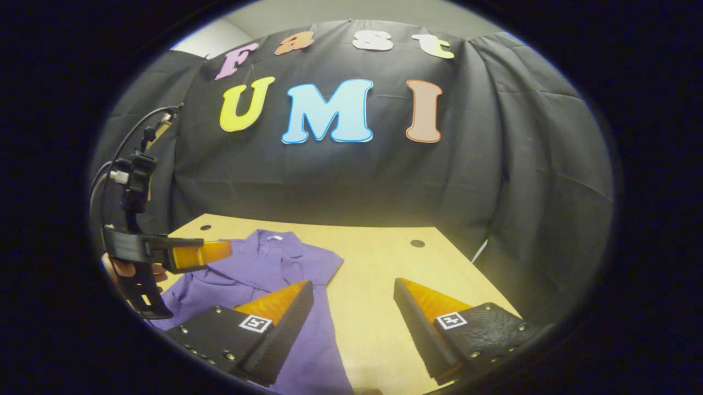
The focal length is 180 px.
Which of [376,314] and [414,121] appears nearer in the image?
[376,314]

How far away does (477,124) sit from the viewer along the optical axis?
490 millimetres

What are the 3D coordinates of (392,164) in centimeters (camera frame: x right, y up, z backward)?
(13.1, 13.9, -55.5)

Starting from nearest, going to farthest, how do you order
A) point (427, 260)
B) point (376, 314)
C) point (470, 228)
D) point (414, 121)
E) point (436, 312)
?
point (436, 312) → point (376, 314) → point (427, 260) → point (414, 121) → point (470, 228)

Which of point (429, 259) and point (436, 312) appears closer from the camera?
point (436, 312)

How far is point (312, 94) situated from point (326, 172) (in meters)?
0.337

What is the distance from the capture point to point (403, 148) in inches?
21.49

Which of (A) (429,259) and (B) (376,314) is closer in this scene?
(B) (376,314)

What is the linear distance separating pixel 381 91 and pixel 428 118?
0.647 feet

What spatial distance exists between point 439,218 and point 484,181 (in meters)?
0.259

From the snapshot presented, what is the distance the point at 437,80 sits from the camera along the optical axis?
45.8 cm

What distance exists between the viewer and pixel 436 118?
1.671 feet

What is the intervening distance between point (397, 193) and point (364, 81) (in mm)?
474

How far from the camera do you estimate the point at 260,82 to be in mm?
493

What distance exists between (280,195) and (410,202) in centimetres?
46.1

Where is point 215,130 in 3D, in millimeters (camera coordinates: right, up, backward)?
(-604, 356, -534)

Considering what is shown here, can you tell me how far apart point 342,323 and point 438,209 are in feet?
1.741

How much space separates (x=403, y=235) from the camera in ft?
1.893

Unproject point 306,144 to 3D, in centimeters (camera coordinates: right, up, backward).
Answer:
(-15.5, 21.7, -54.7)

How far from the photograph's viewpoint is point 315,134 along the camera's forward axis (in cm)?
53.7

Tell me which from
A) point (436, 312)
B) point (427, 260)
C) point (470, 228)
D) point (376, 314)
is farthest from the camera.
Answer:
point (470, 228)

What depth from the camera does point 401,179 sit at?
1.861 ft

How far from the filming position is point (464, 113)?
19.30 inches
